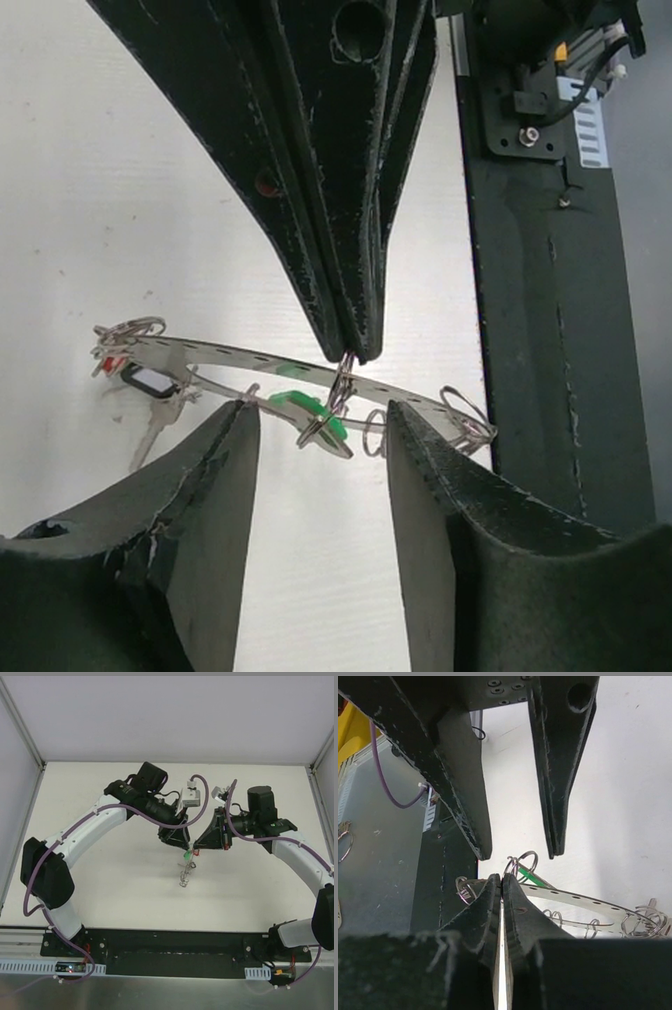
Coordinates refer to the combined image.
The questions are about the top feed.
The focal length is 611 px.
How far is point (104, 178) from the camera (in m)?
0.347
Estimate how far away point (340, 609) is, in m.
0.355
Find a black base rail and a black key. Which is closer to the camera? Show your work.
Black base rail: at (552, 280), depth ≈ 43.7 cm
Black key: at (146, 381), depth ≈ 33.6 cm
Compare the depths: 33.6 < 43.7
Answer: black key
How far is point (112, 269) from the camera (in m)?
0.342
